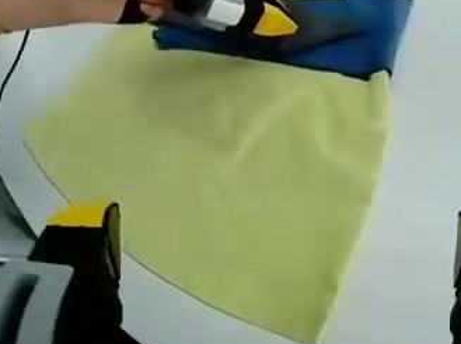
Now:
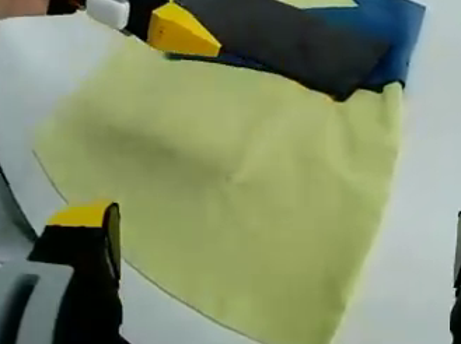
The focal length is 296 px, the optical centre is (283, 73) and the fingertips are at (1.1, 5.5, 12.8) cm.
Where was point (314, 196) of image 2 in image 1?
[305, 181]
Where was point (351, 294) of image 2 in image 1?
[343, 276]
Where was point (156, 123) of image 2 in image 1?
[150, 111]
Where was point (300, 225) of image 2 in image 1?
[292, 210]
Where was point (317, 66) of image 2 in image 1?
[305, 54]
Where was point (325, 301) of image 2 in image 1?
[318, 283]
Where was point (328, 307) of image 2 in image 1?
[320, 289]
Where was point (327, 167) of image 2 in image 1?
[317, 153]
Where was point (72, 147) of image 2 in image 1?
[65, 138]
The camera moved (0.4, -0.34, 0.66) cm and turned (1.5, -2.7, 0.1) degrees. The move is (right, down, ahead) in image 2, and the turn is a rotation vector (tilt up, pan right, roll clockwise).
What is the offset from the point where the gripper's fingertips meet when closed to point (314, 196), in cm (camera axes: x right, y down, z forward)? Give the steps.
In image 1: (305, 181)
Lens distortion: small
With the camera's turn undone = (305, 181) rotated by (-1.5, 2.7, -0.1) degrees = (320, 190)
Disparity in x = 320 − 314 = 6 px, too small to triangulate
Estimated depth ≈ 20.0 cm
Right of the camera ≈ 2.2 cm
Down from the camera ≈ 8.9 cm
Offset = (right, down, depth) − fingertips = (2.2, 8.9, 20.0) − (1.1, 5.5, 12.8) = (1.1, 3.4, 7.2) cm
Between the fingers? no
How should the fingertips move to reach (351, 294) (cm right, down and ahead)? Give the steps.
In image 1: (343, 276)
Lens distortion: too large to triangulate
Estimated depth ≈ 14.5 cm
Right of the camera ≈ 4.2 cm
Down from the camera ≈ 13.9 cm
Offset = (right, down, depth) − fingertips = (4.2, 13.9, 14.5) − (1.1, 5.5, 12.8) = (3.1, 8.4, 1.7) cm
Between the fingers? no
